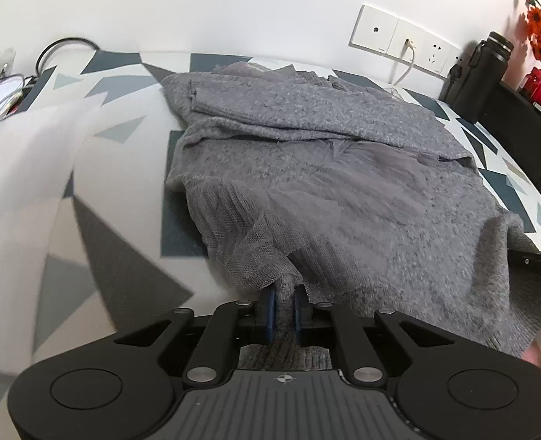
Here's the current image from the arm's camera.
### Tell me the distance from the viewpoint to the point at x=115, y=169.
21.1 centimetres.

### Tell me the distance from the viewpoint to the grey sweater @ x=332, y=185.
21.8 centimetres.

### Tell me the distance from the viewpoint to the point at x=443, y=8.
39.6 centimetres.

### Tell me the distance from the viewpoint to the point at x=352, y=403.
4.8 centimetres.

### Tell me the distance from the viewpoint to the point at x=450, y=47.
46.8 centimetres.

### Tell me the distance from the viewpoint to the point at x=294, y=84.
29.6 centimetres.

